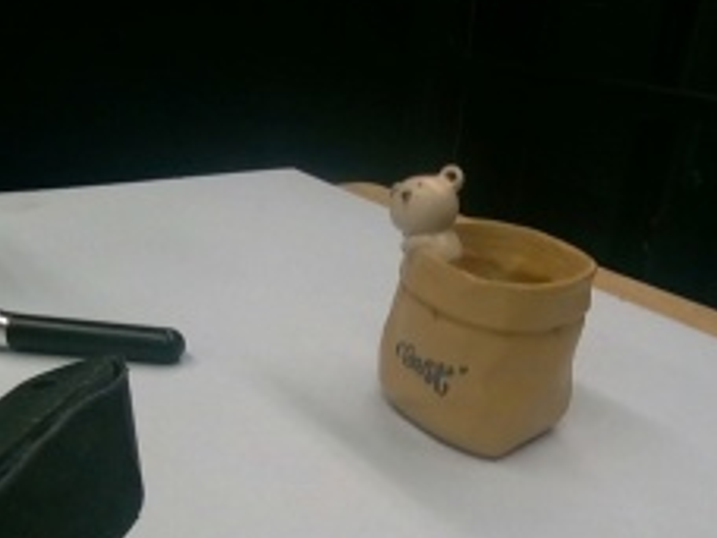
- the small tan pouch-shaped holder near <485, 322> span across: 7.5 centimetres
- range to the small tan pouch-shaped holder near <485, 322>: 25.3 centimetres
